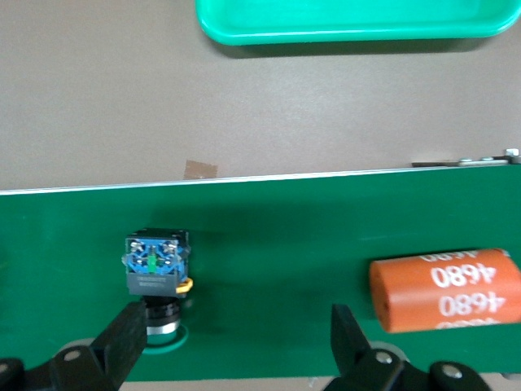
If I rotate the picture 90 degrees clockwise, is the gripper below or above the orange cylinder near x=458, y=288? Above
Were the orange cylinder near x=458, y=288 exchanged with an item placed at the very middle of the picture, in which direction, right or left, would the item be carried? Right
